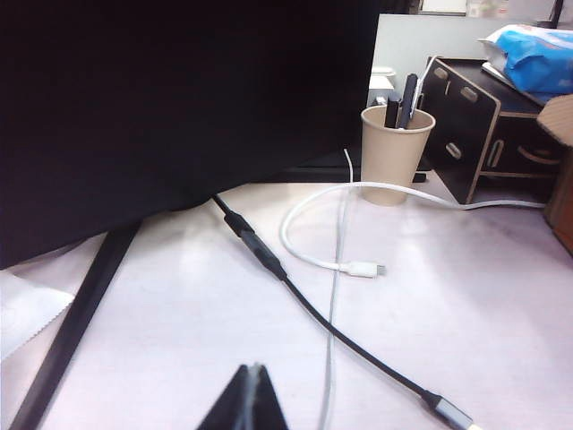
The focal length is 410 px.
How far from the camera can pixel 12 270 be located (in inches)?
13.29

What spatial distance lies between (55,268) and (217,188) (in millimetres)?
149

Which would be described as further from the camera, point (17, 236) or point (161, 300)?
point (161, 300)

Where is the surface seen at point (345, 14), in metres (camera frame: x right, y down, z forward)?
(0.045, -0.177, 0.360)

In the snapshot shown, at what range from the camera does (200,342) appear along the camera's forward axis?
28.7 centimetres

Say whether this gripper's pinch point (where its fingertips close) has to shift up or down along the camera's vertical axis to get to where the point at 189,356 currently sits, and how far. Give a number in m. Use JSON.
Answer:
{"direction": "down", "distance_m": 0.058}

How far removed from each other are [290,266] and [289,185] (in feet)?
0.481

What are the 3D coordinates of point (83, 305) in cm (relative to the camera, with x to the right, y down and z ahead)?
(-15.7, 6.7, 30.4)

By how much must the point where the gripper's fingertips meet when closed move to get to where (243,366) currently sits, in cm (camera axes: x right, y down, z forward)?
(-2.5, 6.2, 17.5)

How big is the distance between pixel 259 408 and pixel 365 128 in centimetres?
37.2

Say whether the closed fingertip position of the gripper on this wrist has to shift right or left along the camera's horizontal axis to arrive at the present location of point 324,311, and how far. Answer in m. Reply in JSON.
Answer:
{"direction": "right", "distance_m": 0.033}

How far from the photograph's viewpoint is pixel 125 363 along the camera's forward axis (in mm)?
270

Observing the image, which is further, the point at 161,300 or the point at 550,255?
the point at 550,255

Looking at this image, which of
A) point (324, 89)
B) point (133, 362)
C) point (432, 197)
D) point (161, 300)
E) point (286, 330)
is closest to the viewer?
point (133, 362)

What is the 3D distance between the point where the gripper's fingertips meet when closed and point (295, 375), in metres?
0.185

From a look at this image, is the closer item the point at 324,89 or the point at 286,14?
the point at 286,14

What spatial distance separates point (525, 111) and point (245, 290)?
0.316 m

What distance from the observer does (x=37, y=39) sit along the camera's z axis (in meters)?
0.226

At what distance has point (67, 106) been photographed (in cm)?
25.3

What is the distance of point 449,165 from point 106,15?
15.28 inches

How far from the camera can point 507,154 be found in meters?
0.416

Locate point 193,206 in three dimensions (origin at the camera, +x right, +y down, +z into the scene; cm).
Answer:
(-10.6, -1.0, 43.1)

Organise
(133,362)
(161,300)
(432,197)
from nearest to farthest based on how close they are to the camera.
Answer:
(133,362) → (161,300) → (432,197)

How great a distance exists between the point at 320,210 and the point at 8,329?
28.7 centimetres

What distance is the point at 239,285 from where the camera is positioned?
336 millimetres

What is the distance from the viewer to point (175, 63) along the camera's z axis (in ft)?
0.930

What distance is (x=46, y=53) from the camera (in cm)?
23.2
